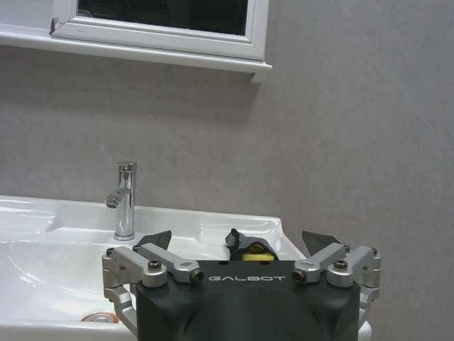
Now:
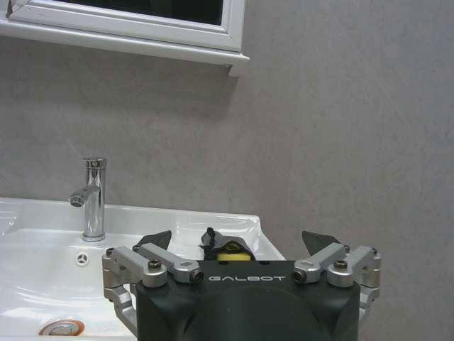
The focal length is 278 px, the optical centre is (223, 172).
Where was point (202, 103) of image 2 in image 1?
[226, 109]
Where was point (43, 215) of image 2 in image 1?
[78, 215]
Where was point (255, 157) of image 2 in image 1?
[276, 160]
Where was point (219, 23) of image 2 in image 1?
[243, 34]
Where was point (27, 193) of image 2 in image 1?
[63, 195]
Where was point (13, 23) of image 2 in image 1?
[54, 39]
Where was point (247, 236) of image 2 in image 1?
[269, 237]
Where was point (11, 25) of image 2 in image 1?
[53, 41]
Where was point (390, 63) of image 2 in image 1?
[411, 67]
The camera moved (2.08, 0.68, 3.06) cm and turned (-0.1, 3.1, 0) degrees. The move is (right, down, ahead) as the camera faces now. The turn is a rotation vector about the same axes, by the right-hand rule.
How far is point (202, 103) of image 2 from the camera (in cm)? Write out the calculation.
Same point in image 1: (226, 109)
Lens distortion: small
Without the rotation = (226, 109) rotated by (0.1, -3.1, 0) degrees = (211, 108)
Disparity in x = 211 - 202 = 9 px, too small to triangulate
Depth ≈ 71.4 cm
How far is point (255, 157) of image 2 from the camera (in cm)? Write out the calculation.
Same point in image 1: (276, 160)
Lens distortion: small
Without the rotation = (276, 160) rotated by (0.1, -3.1, 0) degrees = (261, 160)
Disparity in x = 261 - 255 = 6 px, too small to triangulate
Depth ≈ 74.3 cm
